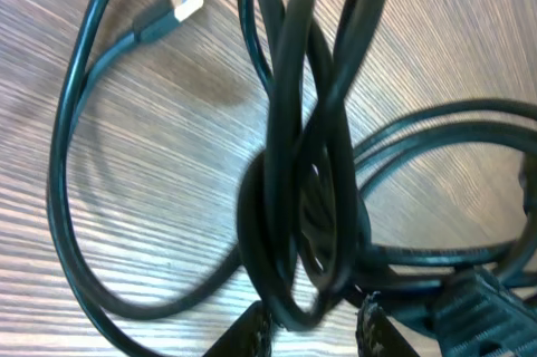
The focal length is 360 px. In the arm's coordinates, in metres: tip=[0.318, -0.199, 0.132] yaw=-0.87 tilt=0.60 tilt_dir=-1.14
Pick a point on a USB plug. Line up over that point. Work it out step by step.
USB plug: pixel (161, 18)
Going straight down, the gripper lands at: (169, 126)
Error right in the image ~ 0.005 m, ignoring height (the point only appears left of the landing spot because of the viewpoint)
Error up in the image ~ 0.054 m
Image right, in the arm's axes = (cos(yaw), sin(yaw)) = (cos(-0.87), sin(-0.87)) = (0.645, -0.764)
Image up, in the arm's axes = (-sin(yaw), cos(yaw)) = (0.764, 0.645)
Move = error right * image right + error up * image up = 0.005 * (0.645, -0.764) + 0.054 * (0.764, 0.645) = (0.044, 0.031) m
Goal = tip + move = (0.318, -0.199) + (0.044, 0.031) = (0.362, -0.168) m
Length of the move = sqrt(0.044**2 + 0.031**2) = 0.054 m
Already lined up (within 0.02 m)? 0.054 >= 0.02, so no
